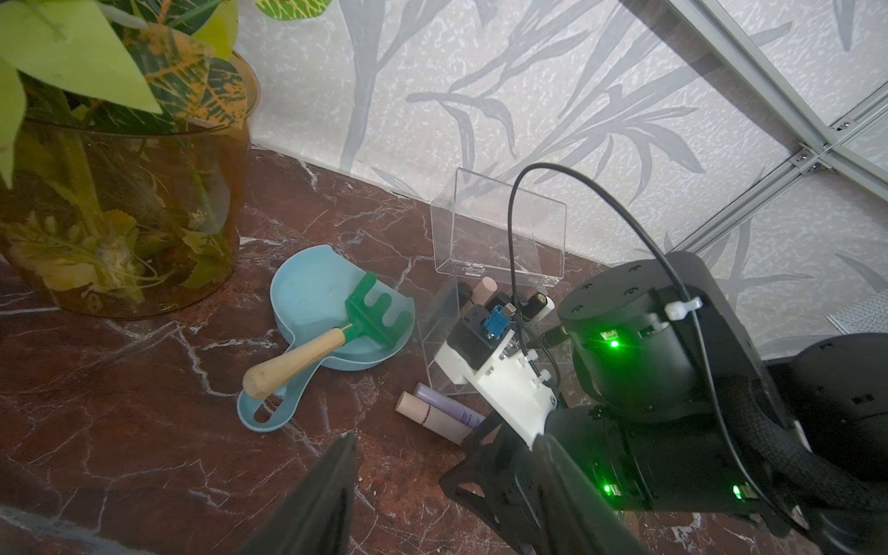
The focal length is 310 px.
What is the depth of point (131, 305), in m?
0.245
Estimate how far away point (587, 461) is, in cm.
18.4
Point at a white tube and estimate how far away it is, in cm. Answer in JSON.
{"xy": [411, 407], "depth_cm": 29.3}
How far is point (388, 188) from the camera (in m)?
0.549
